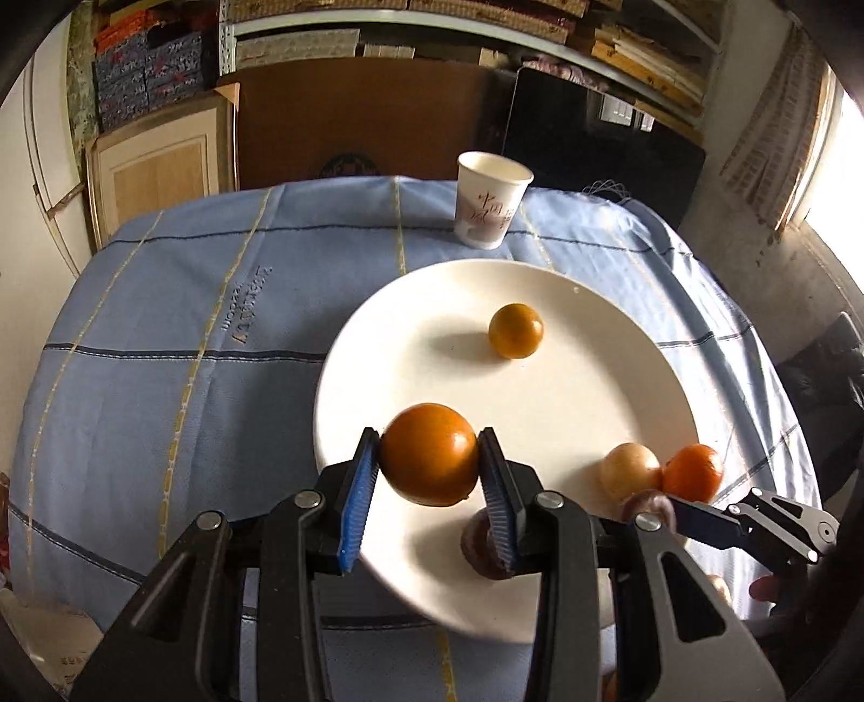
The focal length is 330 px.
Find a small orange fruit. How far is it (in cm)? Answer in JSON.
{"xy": [430, 454], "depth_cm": 10.3}
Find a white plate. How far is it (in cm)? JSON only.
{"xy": [540, 281], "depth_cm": 25.4}
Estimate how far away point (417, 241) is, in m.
0.316
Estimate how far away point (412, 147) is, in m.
0.941
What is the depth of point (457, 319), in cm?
23.9
